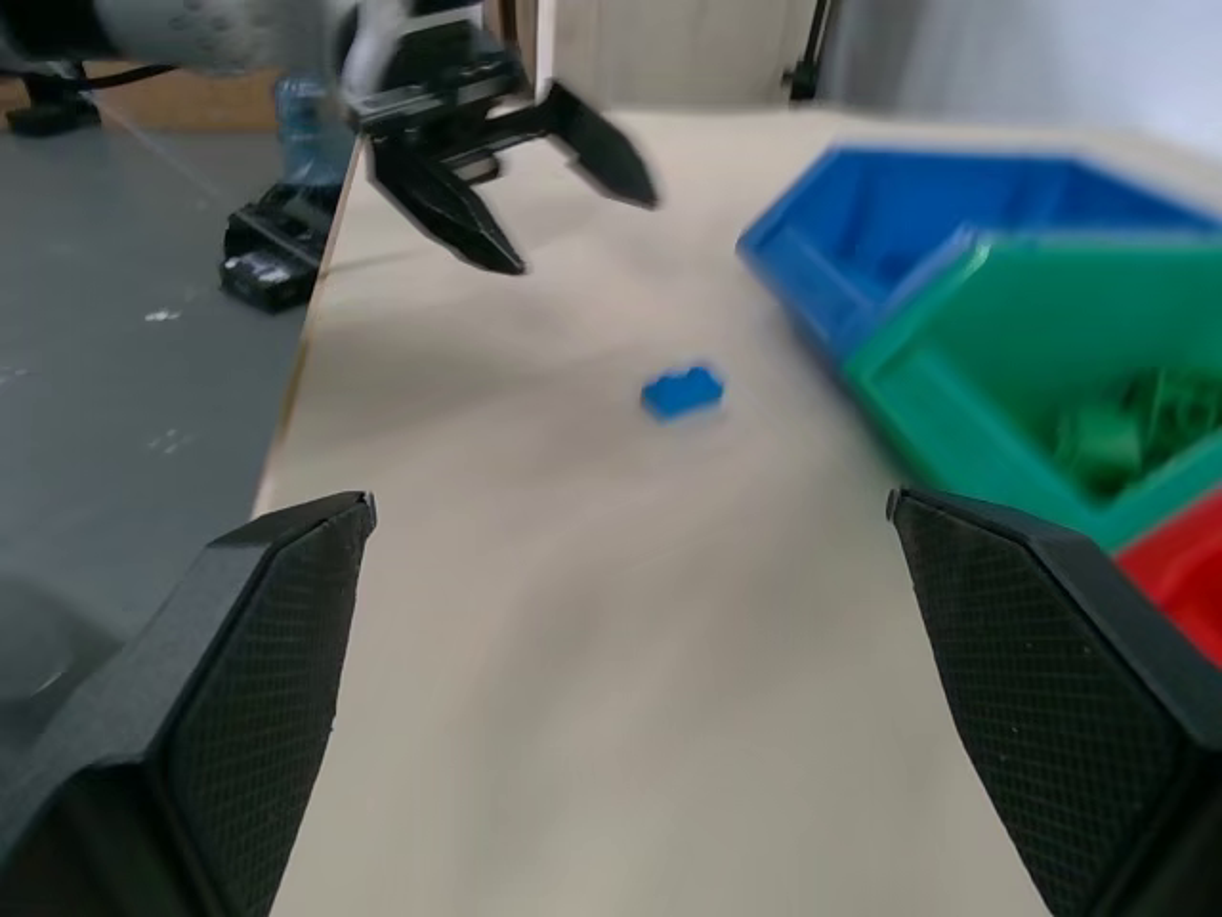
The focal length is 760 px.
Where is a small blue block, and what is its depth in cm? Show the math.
Location: (680, 392)
Edge pixels: (643, 405), (719, 380)
Span in the image = sqrt((719 - 643)^2 + (405 - 380)^2) = 80 px
Real span: about 3.3 cm
Depth = focal length * real span / span in the image = 760 * 3.3 / 80 = 31.4 cm
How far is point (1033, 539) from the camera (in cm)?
7.4
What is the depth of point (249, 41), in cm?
27.6
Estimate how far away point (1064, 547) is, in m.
0.07
